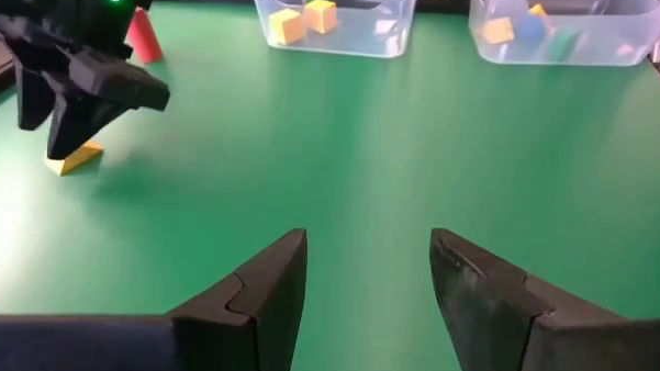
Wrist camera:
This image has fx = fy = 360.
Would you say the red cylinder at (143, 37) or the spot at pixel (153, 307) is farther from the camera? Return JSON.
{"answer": "red cylinder at (143, 37)"}
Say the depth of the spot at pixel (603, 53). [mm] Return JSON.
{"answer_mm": 377}
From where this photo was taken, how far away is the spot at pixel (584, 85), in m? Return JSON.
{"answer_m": 0.364}
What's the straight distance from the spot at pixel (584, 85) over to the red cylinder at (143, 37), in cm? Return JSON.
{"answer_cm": 49.9}
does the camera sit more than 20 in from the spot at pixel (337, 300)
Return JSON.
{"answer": false}
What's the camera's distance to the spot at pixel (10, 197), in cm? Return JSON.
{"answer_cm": 29.5}
